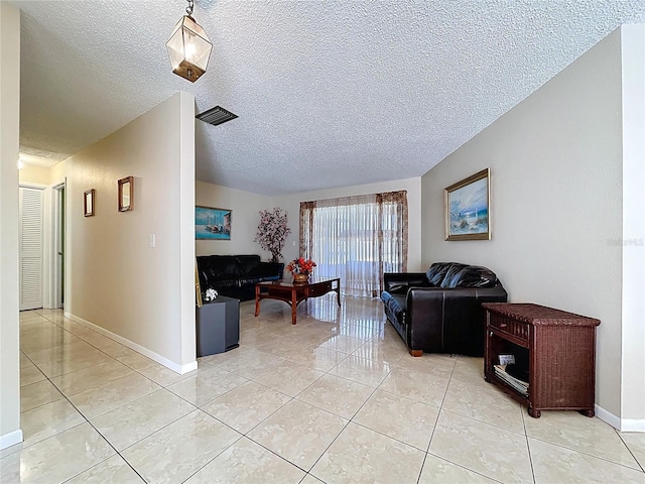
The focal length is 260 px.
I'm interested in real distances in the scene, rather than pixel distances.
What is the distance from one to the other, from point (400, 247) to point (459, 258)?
5.49 ft

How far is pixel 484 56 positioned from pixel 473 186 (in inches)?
62.9

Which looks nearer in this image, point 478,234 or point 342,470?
point 342,470

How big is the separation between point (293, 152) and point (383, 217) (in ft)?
8.06

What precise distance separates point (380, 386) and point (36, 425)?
2182mm

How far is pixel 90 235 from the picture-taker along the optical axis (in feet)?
10.8

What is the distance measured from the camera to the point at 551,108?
2.03 meters

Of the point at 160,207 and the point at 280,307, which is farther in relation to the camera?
the point at 280,307

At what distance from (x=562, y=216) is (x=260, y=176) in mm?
4286

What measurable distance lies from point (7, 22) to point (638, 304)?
384 centimetres

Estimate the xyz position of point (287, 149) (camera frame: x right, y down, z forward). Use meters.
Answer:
(-0.47, -1.23, 3.51)

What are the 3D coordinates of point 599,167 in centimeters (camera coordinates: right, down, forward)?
(176, -47, 167)

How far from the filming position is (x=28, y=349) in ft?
8.88

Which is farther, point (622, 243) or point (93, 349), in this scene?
point (93, 349)

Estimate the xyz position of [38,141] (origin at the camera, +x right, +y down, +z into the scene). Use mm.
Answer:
(-3497, -1236, 3230)

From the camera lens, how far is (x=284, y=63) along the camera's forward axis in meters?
1.82

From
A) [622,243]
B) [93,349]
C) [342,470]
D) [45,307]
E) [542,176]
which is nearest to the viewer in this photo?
[342,470]

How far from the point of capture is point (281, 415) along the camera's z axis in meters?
1.63

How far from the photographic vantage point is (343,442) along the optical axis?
1412 mm

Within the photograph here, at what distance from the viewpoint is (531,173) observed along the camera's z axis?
2221 mm

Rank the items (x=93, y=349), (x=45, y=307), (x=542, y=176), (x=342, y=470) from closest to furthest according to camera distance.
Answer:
(x=342, y=470), (x=542, y=176), (x=93, y=349), (x=45, y=307)

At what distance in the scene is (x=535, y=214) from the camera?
2162 mm

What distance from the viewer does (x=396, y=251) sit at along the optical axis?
5168mm
